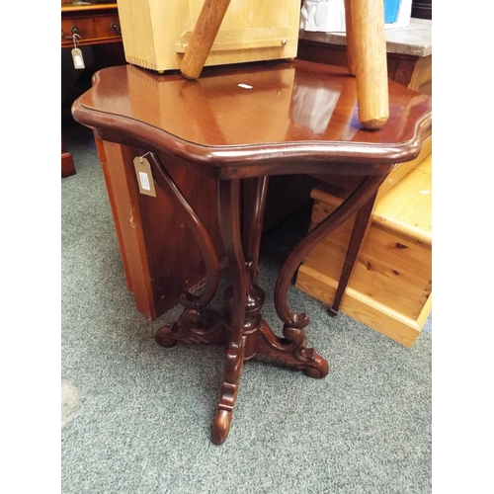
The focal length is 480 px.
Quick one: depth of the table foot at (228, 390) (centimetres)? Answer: 124 cm
